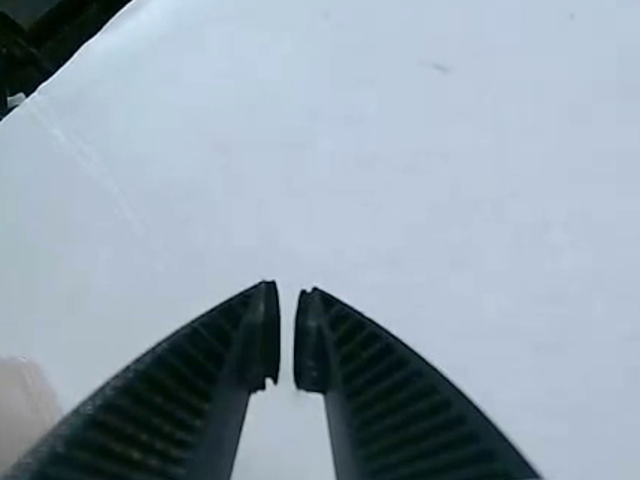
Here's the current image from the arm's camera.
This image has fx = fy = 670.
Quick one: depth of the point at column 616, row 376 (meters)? 0.189 m.
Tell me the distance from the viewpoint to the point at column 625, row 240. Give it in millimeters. 208 mm.
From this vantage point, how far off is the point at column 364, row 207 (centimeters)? 25.7 cm.
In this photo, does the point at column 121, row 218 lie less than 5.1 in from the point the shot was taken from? Nope.
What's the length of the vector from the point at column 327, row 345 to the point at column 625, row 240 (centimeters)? 12.9 cm.
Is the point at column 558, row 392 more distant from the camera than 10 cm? Yep.
